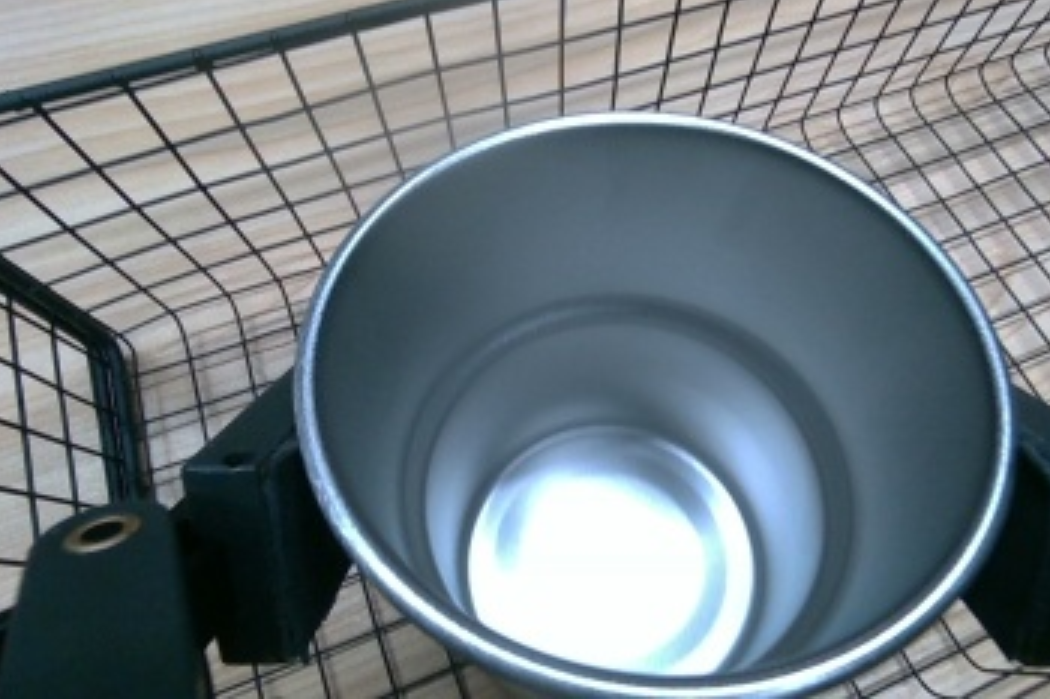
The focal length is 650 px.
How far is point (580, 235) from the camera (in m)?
0.094
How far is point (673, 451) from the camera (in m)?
0.120
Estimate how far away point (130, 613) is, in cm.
5.1
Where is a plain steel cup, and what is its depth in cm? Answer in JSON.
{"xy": [655, 403], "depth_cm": 11.5}
